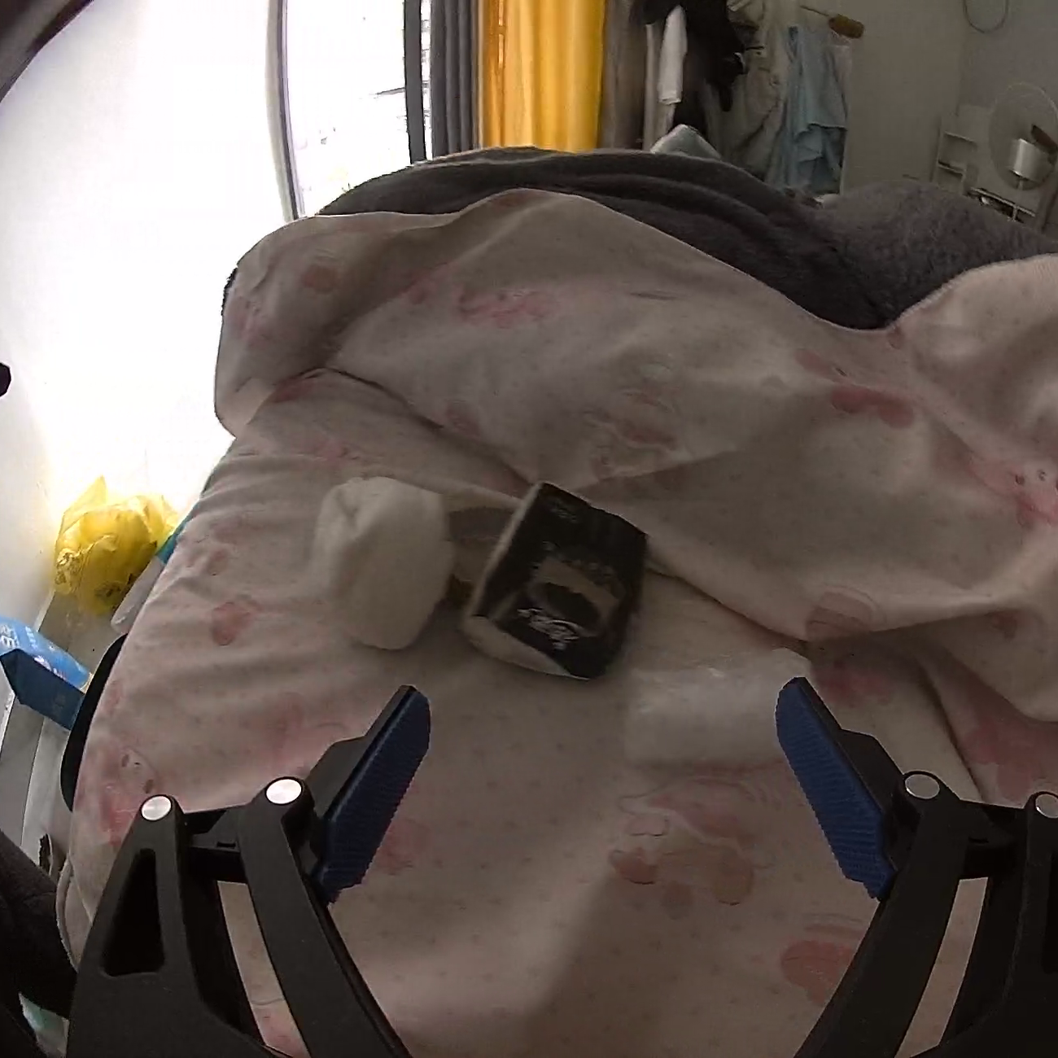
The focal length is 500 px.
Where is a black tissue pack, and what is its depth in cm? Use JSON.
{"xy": [559, 583], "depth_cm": 17.3}
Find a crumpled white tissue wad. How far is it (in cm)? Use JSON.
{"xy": [384, 561], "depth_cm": 15.3}
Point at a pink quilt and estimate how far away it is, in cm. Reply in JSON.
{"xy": [767, 390], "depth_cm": 18.5}
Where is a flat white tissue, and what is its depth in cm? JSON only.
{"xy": [701, 722], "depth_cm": 13.1}
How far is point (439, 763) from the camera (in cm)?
14.9
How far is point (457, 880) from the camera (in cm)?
12.1
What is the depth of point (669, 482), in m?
0.211
